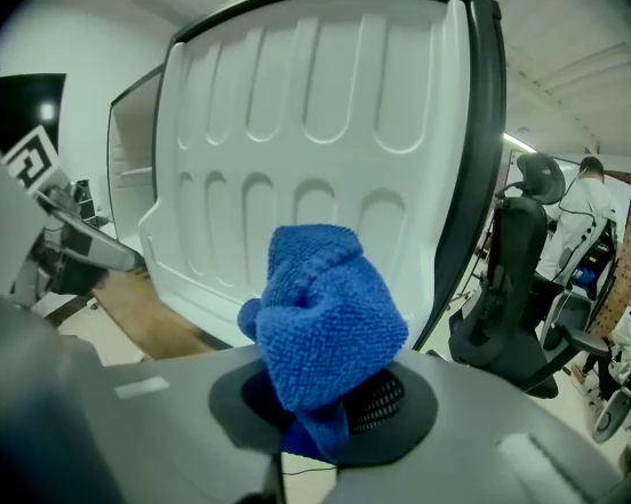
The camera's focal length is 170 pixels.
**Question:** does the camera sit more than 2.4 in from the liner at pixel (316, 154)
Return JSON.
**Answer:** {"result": true}

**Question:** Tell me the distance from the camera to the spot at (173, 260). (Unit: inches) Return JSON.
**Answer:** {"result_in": 9.5}

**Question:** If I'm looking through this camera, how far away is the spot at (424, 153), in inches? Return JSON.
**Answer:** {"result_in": 3.8}

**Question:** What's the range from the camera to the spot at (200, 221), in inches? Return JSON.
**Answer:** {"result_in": 8.0}

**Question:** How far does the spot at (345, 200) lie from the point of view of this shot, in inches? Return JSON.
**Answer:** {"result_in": 5.2}

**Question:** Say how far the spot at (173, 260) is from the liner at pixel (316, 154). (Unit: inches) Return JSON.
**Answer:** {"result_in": 10.9}

